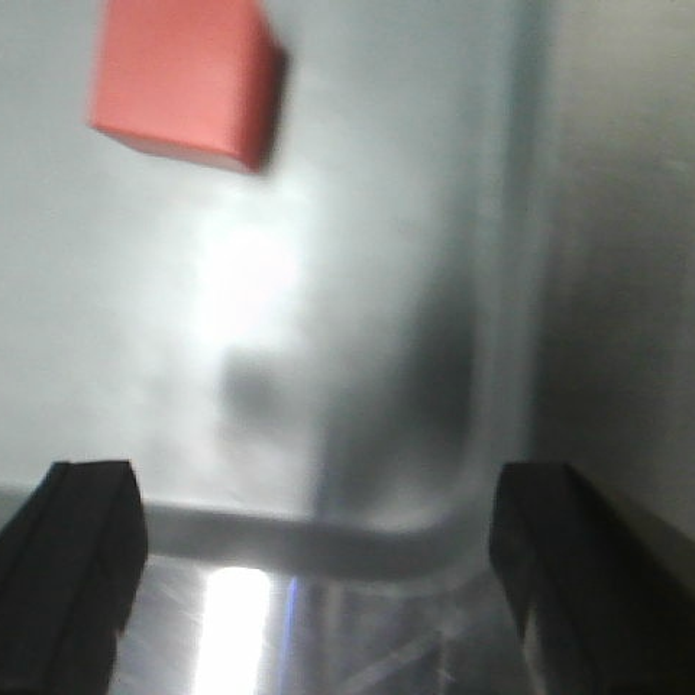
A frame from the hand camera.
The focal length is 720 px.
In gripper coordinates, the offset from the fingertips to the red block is 2.7 centimetres to the left, 6.6 centimetres up and 7.8 centimetres forward.
